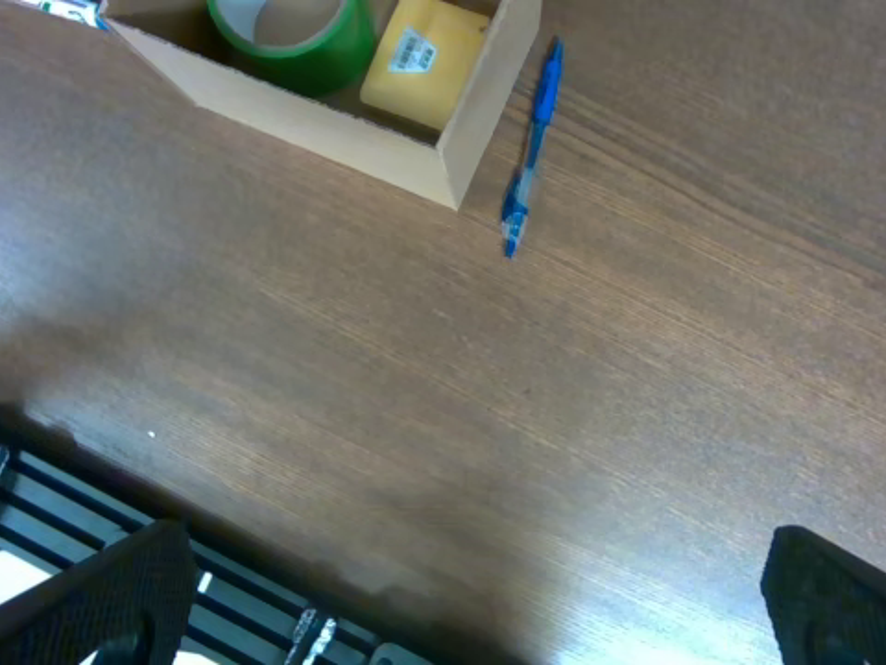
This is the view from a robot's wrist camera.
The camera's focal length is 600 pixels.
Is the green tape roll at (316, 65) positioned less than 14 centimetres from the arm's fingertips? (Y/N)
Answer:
N
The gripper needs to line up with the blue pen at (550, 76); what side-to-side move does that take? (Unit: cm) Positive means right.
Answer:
4.2
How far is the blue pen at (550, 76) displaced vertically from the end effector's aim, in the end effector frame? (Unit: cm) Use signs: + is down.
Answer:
-6.0
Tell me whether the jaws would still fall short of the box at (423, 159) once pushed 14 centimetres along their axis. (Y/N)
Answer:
Y
